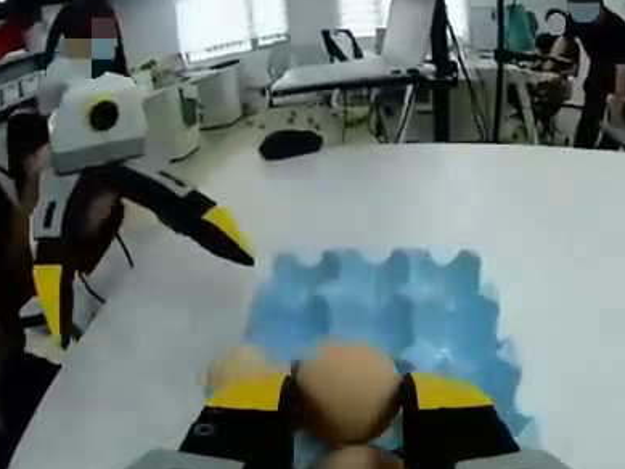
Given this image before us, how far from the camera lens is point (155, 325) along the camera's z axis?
240mm

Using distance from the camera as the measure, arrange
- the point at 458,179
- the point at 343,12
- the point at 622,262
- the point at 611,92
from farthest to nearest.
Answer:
the point at 343,12 > the point at 611,92 > the point at 458,179 > the point at 622,262

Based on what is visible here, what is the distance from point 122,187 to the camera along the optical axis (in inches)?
8.75

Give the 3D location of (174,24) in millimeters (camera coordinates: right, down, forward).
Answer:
(-1949, -2767, 3678)

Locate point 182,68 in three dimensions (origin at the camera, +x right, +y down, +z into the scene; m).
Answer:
(-1.488, -1.805, 3.252)

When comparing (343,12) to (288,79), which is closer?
(288,79)

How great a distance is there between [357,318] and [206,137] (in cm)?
380.7

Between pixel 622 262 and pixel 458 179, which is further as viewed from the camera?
pixel 458 179

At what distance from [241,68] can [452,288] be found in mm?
4133

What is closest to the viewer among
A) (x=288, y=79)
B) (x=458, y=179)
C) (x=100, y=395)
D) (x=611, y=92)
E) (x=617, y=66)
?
(x=100, y=395)

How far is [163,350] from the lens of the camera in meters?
0.217

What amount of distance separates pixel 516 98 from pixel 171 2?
4357 mm

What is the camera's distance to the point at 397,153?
1.567 ft

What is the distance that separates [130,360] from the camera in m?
0.210

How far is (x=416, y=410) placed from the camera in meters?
0.080

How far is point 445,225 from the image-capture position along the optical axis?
30.4cm

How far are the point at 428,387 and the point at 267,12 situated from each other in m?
4.415

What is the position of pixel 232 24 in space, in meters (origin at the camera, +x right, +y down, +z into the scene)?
(-1.081, -2.609, 3.616)

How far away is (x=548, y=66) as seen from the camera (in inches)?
56.02

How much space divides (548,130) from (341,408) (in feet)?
8.576

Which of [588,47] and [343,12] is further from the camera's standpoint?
[343,12]

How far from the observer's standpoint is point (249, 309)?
245mm

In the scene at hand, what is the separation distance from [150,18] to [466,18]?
4.145 meters
